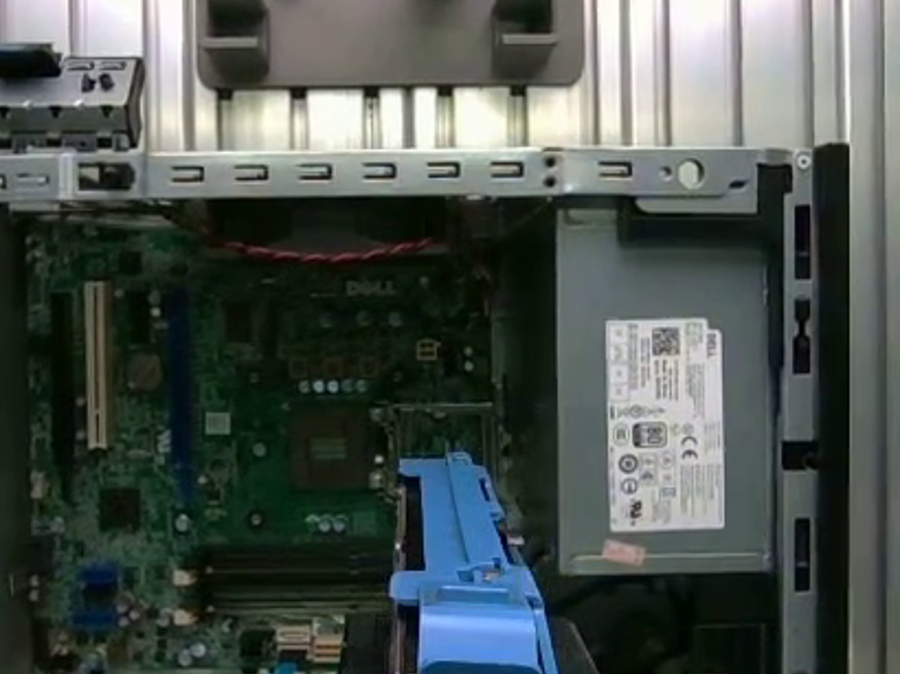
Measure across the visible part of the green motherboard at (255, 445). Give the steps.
Real size: about 24.3 cm
Opposite edges: (31, 445), (497, 445)
Size in pixels = 497 - 31 = 466 px
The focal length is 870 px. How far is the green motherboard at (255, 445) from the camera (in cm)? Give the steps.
Depth = focal length * real size / size in pixels = 870 * 24.3 / 466 = 45.4 cm
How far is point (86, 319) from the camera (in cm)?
44.3
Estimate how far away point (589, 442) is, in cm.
31.7
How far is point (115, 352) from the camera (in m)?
0.450
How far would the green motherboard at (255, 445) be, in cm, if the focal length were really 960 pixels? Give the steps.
Depth = focal length * real size / size in pixels = 960 * 24.3 / 466 = 50.1 cm
